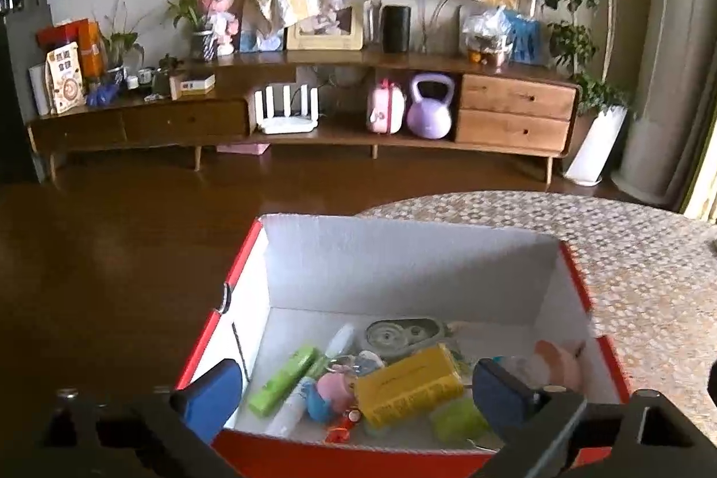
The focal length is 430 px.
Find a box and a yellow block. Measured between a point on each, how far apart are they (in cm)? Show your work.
Box: pixel (303, 277), depth ≈ 40.1 cm
Yellow block: pixel (412, 386), depth ≈ 27.9 cm
Gap across the image ≈ 11.1 cm
Depth gap = 40.1 - 27.9 = 12.2 cm
Distance = √(gap across the image² + depth gap²) = √(11.1² + 12.2²) = 16.5 cm
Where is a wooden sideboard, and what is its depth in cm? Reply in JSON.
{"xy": [513, 108], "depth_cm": 155.2}
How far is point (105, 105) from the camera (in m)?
1.562
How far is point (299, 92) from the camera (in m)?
1.712
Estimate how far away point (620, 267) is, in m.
0.500
